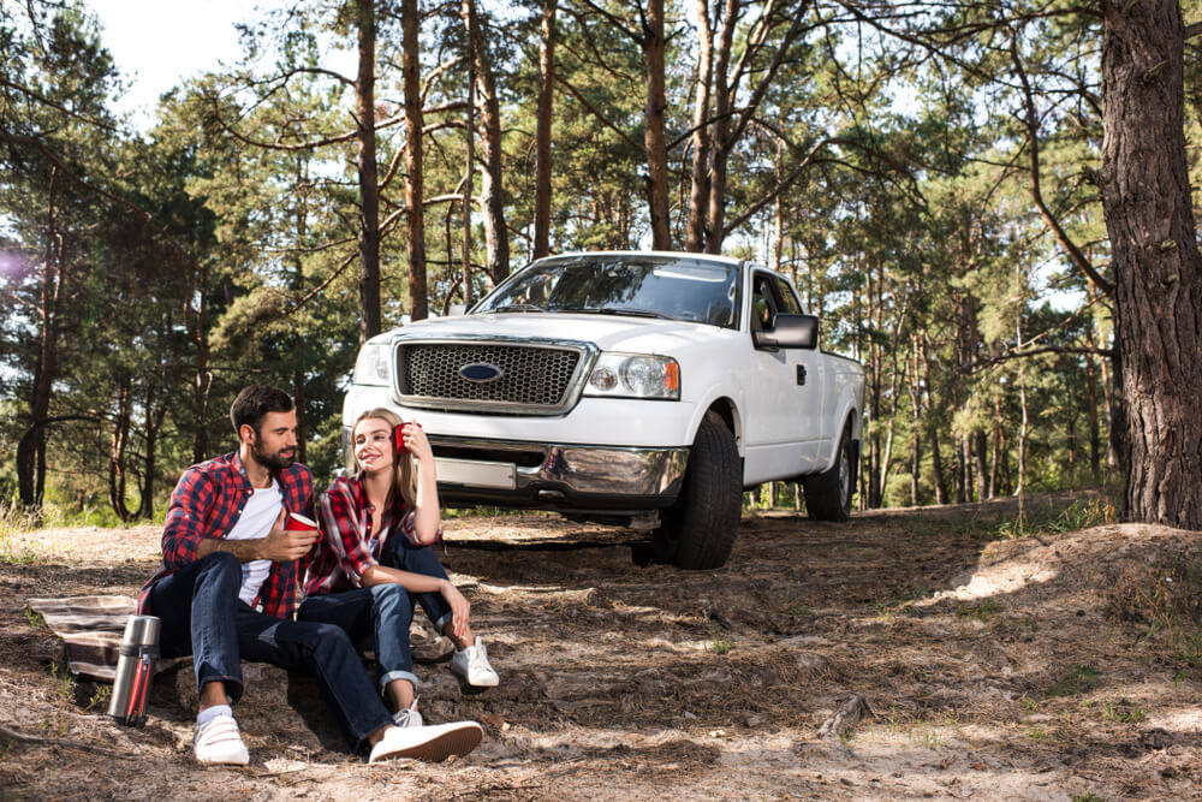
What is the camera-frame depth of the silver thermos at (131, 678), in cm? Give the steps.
Edge pixels: (145, 615), (125, 725)
True size parallel to the image plane ≈ 38.2 cm
Size in the image = sqrt((145 - 125)^2 + (725 - 615)^2) = 112 px
Focal length ≈ 1070 px
Distance from the camera = focal length * true size / size in the image = 1070 * 38.2 / 112 = 364.9 cm
